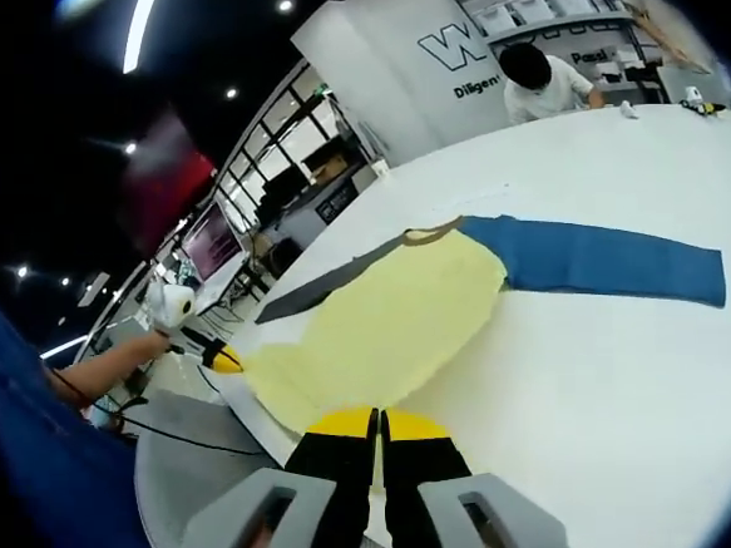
**Question:** Camera-wise, the grey sleeve at (319, 290) or pixel (581, 321), which is closer?
**Answer:** pixel (581, 321)

**Question:** Say the depth of pixel (394, 114). Roughly is fine.
**Answer:** 96 inches

**Question:** Is pixel (436, 336) more remote from the camera than pixel (322, 247)?
**Answer:** nope

